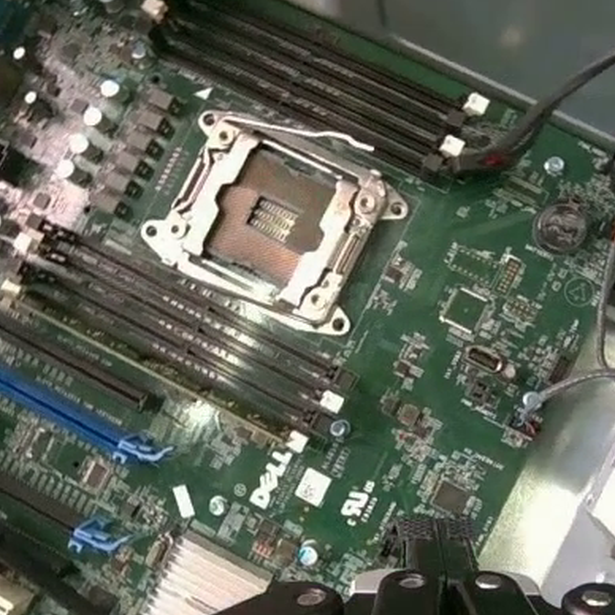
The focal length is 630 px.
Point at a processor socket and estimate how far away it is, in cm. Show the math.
Location: (270, 221)
Edges: (189, 178), (356, 260)
Size in the image = √((356 − 189)² + (260 − 178)²) = 186 px
Actual size ≈ 8.4 cm
Depth = focal length × actual size ÷ size in the image = 630 × 8.4 ÷ 186 = 28.5 cm
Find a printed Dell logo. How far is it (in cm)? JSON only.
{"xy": [260, 498], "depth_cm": 26.8}
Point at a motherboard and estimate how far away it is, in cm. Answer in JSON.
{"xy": [214, 332], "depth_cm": 27.1}
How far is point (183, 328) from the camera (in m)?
0.273
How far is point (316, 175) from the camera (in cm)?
27.4
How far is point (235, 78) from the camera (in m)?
0.277
